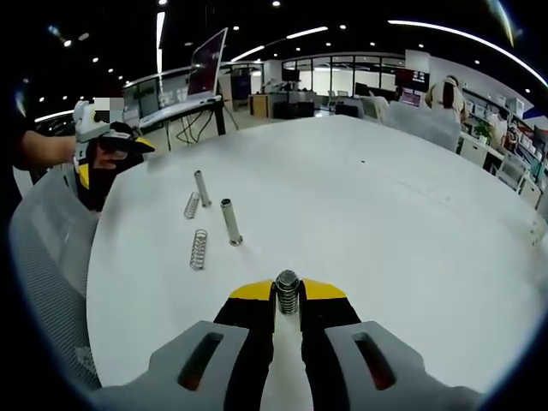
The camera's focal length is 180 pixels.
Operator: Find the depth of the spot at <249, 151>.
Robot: About 46.1 centimeters.
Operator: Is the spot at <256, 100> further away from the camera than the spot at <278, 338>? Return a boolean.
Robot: True
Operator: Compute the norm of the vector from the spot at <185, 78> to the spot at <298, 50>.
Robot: About 375.2 centimeters.
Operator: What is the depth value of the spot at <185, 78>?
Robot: About 396.0 centimeters.
